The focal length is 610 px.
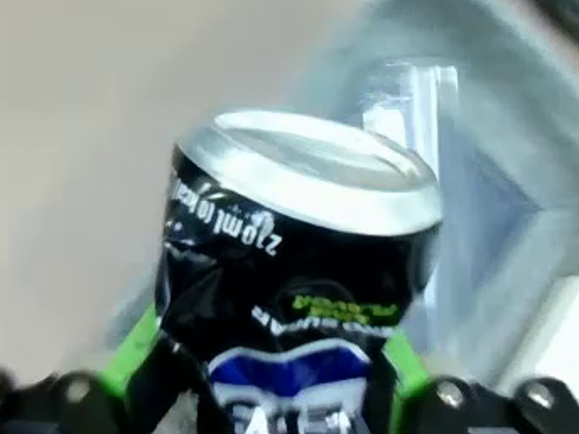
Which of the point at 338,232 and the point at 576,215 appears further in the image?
the point at 576,215

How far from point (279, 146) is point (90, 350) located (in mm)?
316

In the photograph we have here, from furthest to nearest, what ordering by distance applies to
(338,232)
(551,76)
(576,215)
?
(576,215)
(551,76)
(338,232)

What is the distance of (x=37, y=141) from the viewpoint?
15.31 inches

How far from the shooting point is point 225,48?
1.353 ft

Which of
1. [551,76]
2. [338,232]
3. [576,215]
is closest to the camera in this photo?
[338,232]

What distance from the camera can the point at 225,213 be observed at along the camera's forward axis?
106 mm

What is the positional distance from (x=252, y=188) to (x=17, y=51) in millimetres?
358

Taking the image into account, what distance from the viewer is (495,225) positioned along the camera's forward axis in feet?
1.378

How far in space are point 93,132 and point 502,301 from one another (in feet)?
0.987

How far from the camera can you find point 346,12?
0.427m

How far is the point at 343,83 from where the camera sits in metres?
0.395

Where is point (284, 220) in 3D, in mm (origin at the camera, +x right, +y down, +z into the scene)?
(-1, 1, 102)

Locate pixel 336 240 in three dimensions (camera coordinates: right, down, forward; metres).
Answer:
(0.008, 0.004, 0.104)

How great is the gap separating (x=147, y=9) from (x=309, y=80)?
0.428ft

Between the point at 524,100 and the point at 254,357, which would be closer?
the point at 254,357

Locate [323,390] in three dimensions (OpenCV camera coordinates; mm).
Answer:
(7, 35, 119)

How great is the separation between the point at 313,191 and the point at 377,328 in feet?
0.103

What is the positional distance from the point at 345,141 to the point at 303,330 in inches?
1.59

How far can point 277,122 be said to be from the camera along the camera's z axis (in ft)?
0.405

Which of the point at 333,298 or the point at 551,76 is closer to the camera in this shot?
the point at 333,298

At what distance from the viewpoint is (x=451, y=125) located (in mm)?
411

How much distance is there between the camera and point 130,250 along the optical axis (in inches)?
15.49
